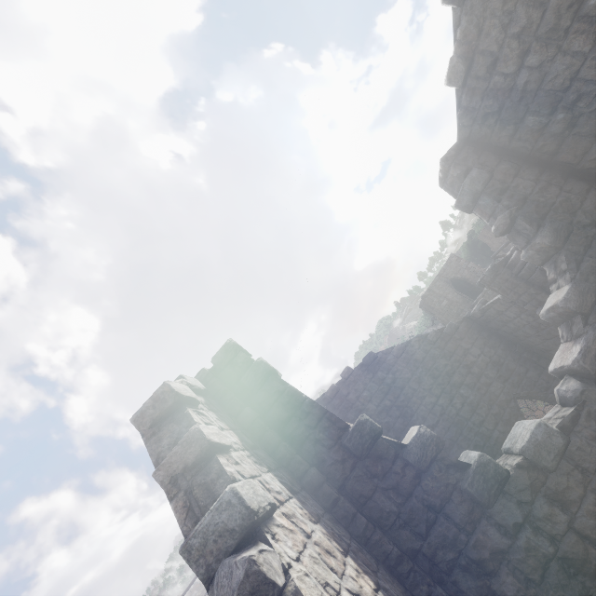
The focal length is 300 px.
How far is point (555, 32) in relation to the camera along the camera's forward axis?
17.2 feet

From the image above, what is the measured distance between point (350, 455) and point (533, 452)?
2936 millimetres

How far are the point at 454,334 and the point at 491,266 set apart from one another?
528 centimetres

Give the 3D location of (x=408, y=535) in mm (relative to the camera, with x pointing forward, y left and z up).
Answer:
(4797, -1776, -3830)

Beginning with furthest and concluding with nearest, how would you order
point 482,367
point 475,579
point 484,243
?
point 484,243
point 482,367
point 475,579

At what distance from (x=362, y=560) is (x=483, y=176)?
8.09m

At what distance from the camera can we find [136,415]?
4.38 metres

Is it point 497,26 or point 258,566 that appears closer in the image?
point 258,566

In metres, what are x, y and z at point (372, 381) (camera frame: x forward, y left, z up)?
(14.62, -3.63, -4.09)

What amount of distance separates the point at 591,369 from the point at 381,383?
985 centimetres

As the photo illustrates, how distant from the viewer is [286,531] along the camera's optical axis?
3236mm

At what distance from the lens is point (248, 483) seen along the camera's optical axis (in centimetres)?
332

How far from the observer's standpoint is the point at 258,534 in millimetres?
2893

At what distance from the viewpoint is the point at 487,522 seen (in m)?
4.64

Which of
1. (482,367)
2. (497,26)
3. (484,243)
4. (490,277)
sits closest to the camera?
(497,26)

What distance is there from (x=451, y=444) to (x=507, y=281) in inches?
290

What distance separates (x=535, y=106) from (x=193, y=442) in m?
8.94

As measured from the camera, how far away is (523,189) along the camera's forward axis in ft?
22.6

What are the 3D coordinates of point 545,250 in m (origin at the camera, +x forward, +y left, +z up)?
(6.38, -5.30, 1.01)

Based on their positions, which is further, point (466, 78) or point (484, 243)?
point (484, 243)

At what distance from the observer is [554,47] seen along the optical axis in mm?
5391

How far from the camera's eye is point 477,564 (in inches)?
176

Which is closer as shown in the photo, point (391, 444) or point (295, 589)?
point (295, 589)
